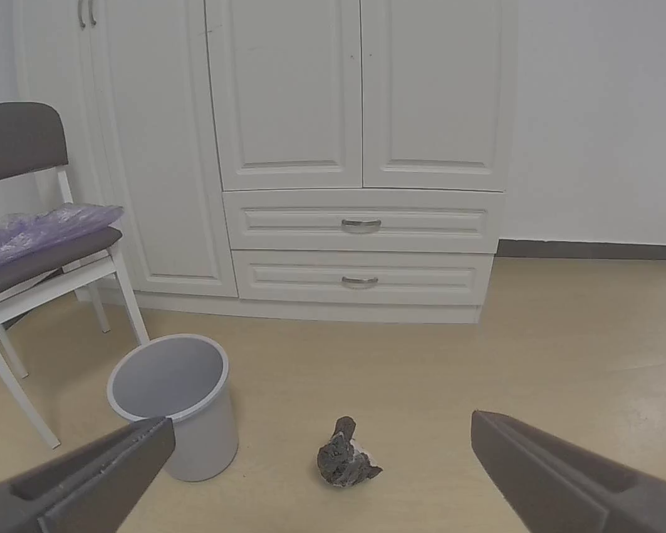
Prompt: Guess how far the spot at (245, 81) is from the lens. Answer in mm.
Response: 749 mm

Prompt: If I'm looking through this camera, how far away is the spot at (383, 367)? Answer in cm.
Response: 87.3 cm

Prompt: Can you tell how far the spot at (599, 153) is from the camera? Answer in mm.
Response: 1217 mm

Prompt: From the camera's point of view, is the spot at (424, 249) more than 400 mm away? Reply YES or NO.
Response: YES

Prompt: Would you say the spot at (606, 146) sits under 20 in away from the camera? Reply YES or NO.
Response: NO

